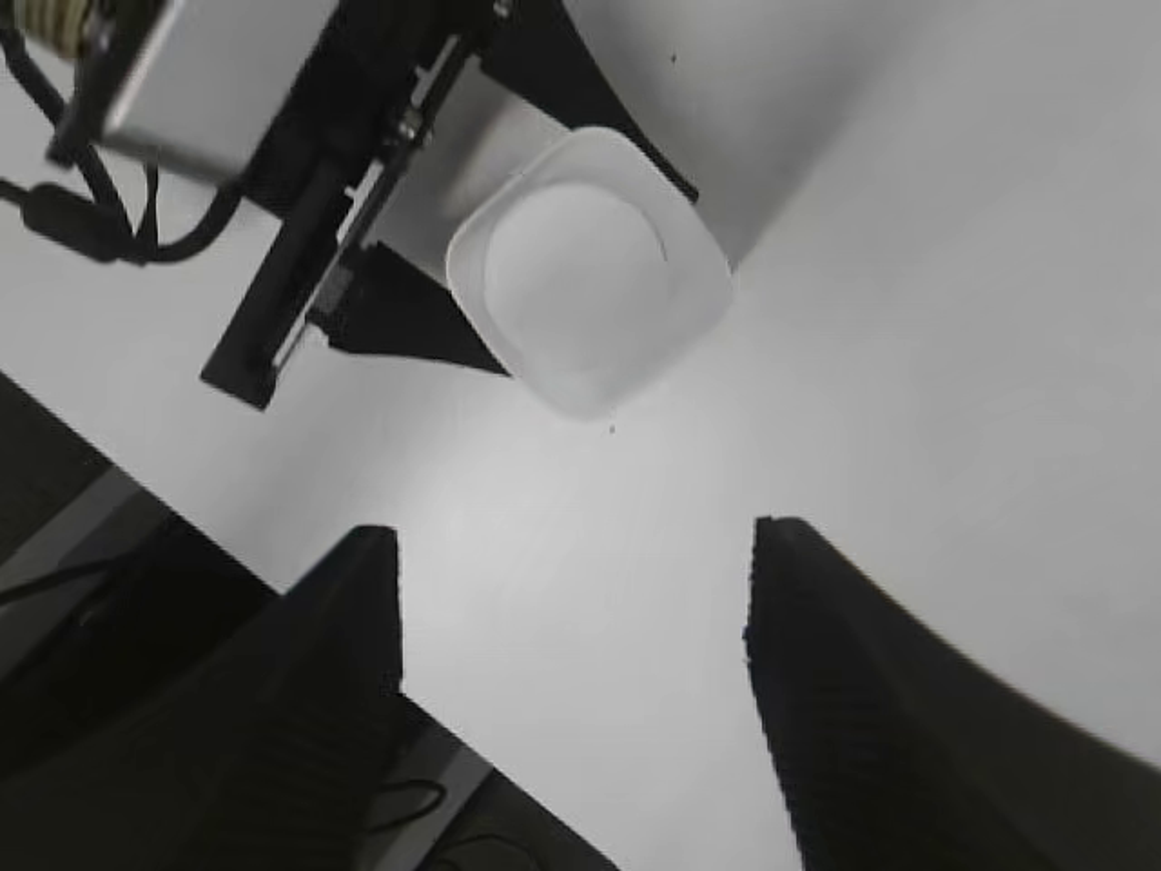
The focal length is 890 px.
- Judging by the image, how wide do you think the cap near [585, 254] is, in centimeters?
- 5.5 cm
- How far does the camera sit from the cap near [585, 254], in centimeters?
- 17.6 cm
